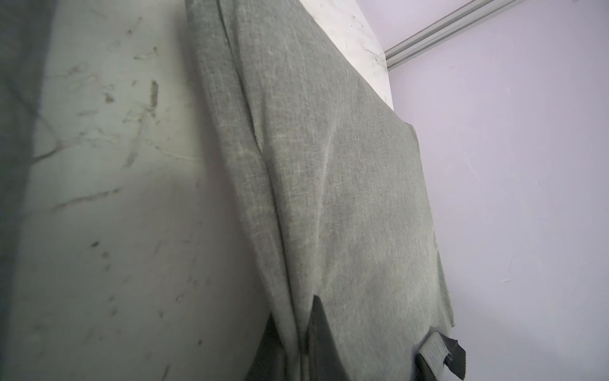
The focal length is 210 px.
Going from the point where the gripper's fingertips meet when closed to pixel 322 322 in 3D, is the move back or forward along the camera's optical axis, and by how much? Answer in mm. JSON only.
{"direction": "back", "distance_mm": 18}

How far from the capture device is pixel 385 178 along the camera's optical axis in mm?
189

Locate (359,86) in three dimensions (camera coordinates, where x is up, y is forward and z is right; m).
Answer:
(0.081, 0.183, 0.050)

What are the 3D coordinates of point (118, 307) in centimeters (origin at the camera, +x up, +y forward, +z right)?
(-3.6, 6.8, -5.9)

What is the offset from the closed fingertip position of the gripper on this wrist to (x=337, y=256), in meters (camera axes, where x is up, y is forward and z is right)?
(0.016, 0.020, 0.019)

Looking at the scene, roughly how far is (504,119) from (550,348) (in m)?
0.370

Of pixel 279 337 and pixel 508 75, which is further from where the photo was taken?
pixel 508 75

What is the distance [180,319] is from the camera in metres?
0.081

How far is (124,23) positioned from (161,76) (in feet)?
0.067

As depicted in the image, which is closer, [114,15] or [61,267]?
[61,267]

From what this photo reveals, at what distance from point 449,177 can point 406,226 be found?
315 millimetres

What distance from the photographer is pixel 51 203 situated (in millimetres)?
61

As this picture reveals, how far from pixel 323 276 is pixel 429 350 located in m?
0.162

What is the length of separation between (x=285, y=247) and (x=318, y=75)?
0.095 meters

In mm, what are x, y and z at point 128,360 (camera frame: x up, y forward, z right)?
(-52, 68, -55)

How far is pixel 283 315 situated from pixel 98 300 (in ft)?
0.188

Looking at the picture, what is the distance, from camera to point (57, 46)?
0.223ft

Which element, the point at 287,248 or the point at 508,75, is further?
the point at 508,75

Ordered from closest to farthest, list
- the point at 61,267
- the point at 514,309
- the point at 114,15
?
the point at 61,267 < the point at 114,15 < the point at 514,309

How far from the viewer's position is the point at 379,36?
48.0 cm

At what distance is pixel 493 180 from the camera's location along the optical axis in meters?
0.404

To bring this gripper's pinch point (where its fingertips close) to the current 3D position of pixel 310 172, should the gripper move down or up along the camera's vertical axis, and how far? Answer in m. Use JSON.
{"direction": "up", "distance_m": 0.057}

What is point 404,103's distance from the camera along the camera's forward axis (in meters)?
0.510

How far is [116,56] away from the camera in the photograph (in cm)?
8.0

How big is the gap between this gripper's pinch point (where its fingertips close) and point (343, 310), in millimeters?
31

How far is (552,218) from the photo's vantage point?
0.355 meters

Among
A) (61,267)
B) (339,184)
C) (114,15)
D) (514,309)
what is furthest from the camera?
(514,309)
